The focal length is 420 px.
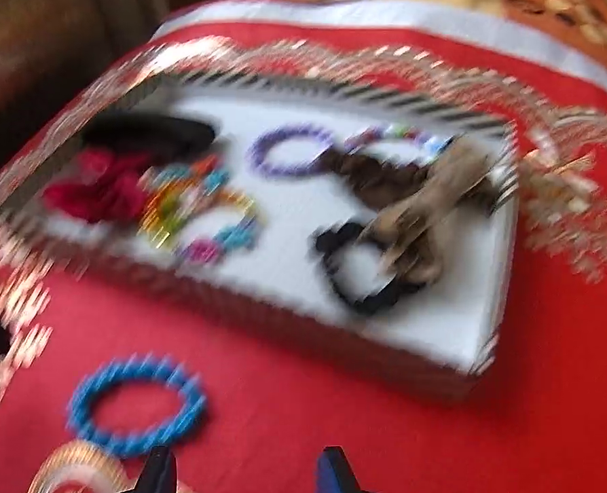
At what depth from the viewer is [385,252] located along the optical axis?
222 millimetres

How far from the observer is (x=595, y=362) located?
7.48 inches

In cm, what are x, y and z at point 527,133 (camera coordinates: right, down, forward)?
(20.3, -11.4, 33.6)

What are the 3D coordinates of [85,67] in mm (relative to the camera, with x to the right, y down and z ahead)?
(-343, -328, 599)

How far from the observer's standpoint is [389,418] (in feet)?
0.57

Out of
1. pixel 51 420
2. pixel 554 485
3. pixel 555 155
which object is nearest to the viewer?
pixel 554 485

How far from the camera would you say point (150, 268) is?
0.20 metres

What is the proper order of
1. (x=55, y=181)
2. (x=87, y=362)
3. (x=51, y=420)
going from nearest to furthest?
(x=51, y=420)
(x=87, y=362)
(x=55, y=181)

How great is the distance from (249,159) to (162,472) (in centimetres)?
25.6

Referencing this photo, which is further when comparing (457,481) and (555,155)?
(555,155)

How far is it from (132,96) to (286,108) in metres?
0.15

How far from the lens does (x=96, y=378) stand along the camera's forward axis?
18.6 centimetres

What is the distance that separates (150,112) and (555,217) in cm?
31.6

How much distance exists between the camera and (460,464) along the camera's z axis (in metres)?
0.16

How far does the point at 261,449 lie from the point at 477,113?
28.2 cm

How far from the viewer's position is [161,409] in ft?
0.59

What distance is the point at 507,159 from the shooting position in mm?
261

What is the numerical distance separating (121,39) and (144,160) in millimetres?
518

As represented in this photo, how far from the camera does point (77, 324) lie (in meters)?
0.22

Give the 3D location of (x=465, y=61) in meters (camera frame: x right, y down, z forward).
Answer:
(0.162, -0.191, 0.368)

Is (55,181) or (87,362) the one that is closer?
(87,362)

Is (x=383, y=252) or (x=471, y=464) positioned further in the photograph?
(x=383, y=252)

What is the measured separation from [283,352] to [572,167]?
305 millimetres
